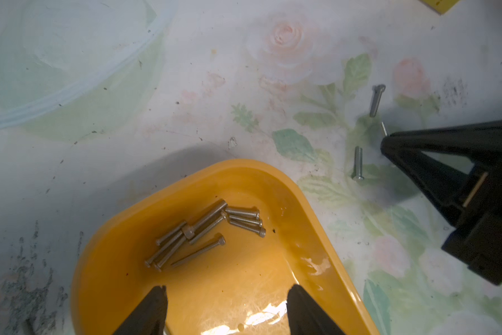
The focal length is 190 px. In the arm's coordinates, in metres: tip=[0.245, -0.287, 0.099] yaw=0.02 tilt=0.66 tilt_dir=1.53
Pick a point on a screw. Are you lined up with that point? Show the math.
Screw: pixel (220, 242)
Going straight down, the gripper lands at: (221, 254)
Offset right in the picture ≈ -0.002 m
Offset up in the picture ≈ 0.011 m
Picture right, in the arm's axes = (cos(yaw), sin(yaw)) = (cos(0.02), sin(0.02)) = (1.000, 0.020)
Picture up, in the arm's axes = (-sin(yaw), cos(yaw)) = (-0.020, 1.000)
Move = offset right * picture right + offset up * picture up = -0.002 * (1.000, 0.020) + 0.011 * (-0.020, 1.000) = (-0.002, 0.011) m
Target = tip + move = (0.245, -0.287) + (-0.002, 0.011) = (0.243, -0.276) m
Length of the move = sqrt((-0.002)^2 + 0.011^2) = 0.011 m
Lined up (within 0.02 m)? 0.011 < 0.02, so yes
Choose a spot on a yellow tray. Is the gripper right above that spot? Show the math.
Yellow tray: pixel (227, 290)
Going straight down, the gripper lands at: (221, 254)
Offset right in the picture ≈ 0.005 m
Offset up in the picture ≈ -0.029 m
Picture right, in the arm's axes = (cos(yaw), sin(yaw)) = (cos(0.02), sin(0.02)) = (1.000, 0.020)
Picture up, in the arm's axes = (-sin(yaw), cos(yaw)) = (-0.020, 1.000)
Move = offset right * picture right + offset up * picture up = 0.005 * (1.000, 0.020) + (-0.029) * (-0.020, 1.000) = (0.006, -0.029) m
Target = tip + move = (0.245, -0.287) + (0.006, -0.029) = (0.251, -0.316) m
Length of the move = sqrt(0.006^2 + (-0.029)^2) = 0.030 m
Lined up (within 0.02 m)? 0.030 >= 0.02, so no
